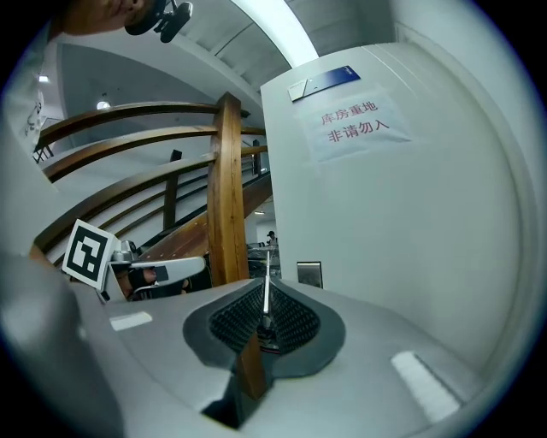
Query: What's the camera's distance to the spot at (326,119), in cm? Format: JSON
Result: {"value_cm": 34.8}
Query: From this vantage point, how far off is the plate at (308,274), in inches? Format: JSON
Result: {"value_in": 13.7}
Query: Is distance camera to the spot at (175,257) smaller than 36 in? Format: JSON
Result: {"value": true}
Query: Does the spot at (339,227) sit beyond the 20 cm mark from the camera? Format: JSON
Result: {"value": true}
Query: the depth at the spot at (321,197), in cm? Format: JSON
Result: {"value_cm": 35.2}
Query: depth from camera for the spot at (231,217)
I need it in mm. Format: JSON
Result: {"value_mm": 648}
